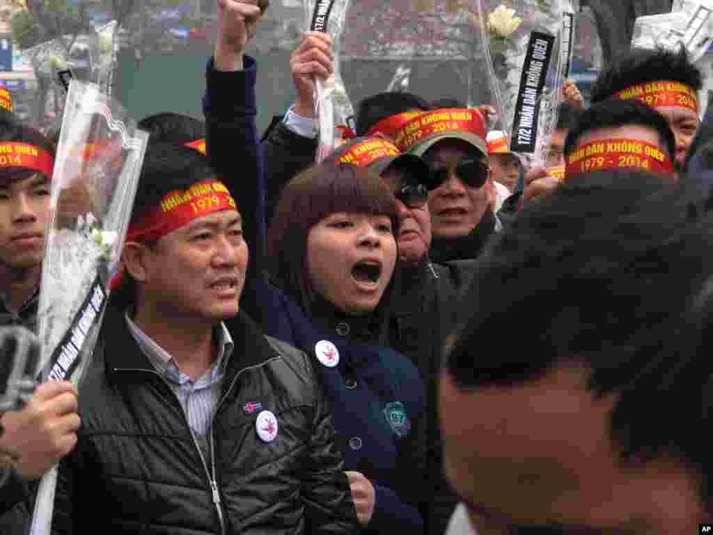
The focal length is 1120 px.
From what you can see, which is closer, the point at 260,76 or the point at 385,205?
the point at 385,205

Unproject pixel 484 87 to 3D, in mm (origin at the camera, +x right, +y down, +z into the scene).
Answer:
(584, -818, 5094)

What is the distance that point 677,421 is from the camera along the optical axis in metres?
0.84

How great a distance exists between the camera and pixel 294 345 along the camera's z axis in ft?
11.1

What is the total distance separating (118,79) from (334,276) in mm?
7269

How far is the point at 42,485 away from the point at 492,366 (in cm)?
157

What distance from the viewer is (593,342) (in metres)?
0.84

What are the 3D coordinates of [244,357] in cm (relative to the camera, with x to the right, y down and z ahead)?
(-29, 24, 295)

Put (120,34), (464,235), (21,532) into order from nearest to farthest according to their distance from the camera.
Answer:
(21,532) < (464,235) < (120,34)

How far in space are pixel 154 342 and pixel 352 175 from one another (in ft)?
3.10

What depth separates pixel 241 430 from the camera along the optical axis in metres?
2.83

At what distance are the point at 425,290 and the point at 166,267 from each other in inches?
44.2

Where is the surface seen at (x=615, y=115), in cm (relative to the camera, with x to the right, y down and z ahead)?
(84, -49, 364)

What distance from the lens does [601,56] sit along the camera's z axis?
12.7 metres

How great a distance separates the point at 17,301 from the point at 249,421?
40.8 inches

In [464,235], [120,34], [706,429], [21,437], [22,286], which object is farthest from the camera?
[120,34]

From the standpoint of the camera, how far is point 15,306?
11.3 ft

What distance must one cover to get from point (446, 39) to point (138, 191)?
5.00m

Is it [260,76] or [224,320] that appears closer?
[224,320]

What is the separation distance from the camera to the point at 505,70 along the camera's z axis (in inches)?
178

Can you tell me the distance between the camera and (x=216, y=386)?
2.95 m

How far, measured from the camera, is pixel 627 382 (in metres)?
0.84

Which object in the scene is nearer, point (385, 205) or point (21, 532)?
point (21, 532)
